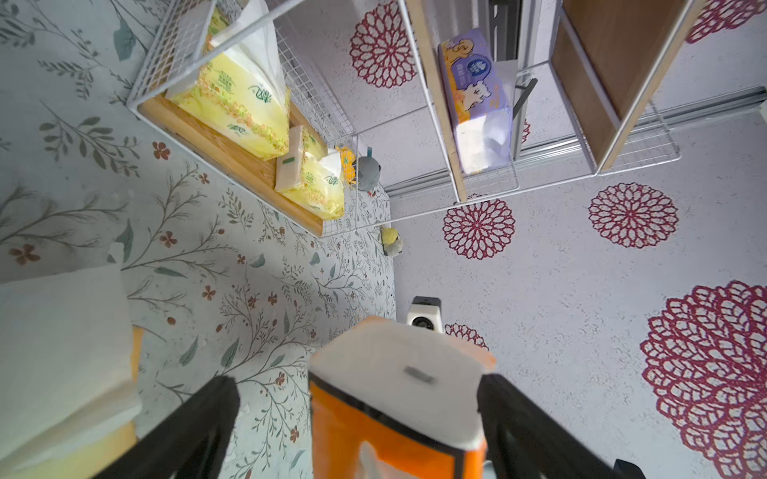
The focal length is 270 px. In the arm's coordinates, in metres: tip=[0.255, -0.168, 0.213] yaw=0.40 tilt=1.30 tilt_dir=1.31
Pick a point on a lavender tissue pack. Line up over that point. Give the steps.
Lavender tissue pack: pixel (477, 102)
Spot straight below the gripper: (142, 379)
Error right in the image ≈ 0.156 m
Error up in the image ≈ 0.256 m
Image right, in the arm's axes = (cos(yaw), sin(yaw)) = (cos(0.40), sin(0.40)) = (0.921, 0.389)
Image up, in the arm's axes = (-sin(yaw), cos(yaw)) = (-0.389, 0.921)
Move = error right · image right + error up · image up = 0.156 · (0.921, 0.389) + 0.256 · (-0.389, 0.921) = (0.044, 0.296) m
New position = tip + move = (0.255, -0.168) + (0.044, 0.296) = (0.299, 0.128) m
Distance to move = √(0.044² + 0.296²) = 0.299 m
Lined up already (within 0.02 m)? 0.299 ≥ 0.02, so no
